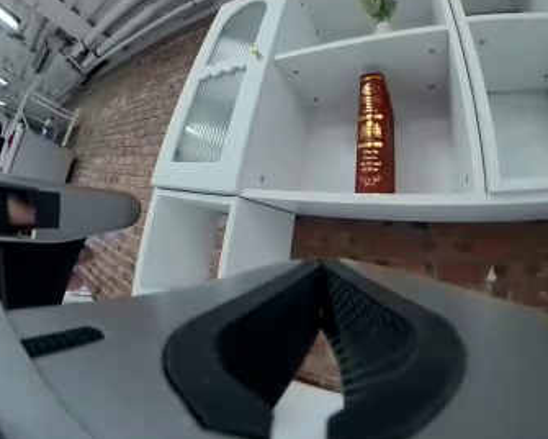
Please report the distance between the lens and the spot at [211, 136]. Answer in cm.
52.7 cm

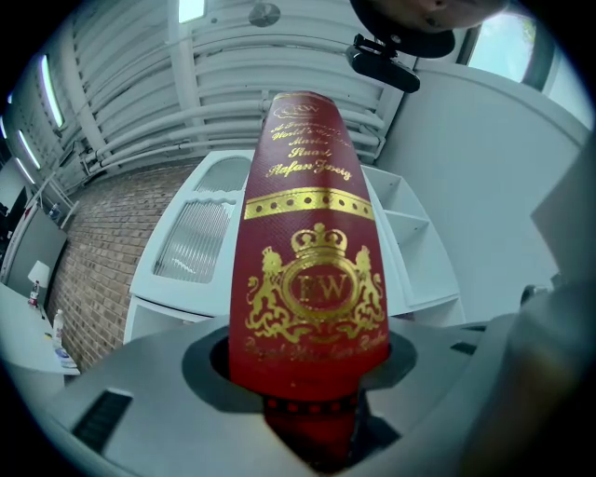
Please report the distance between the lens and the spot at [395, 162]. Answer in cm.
102.8 cm

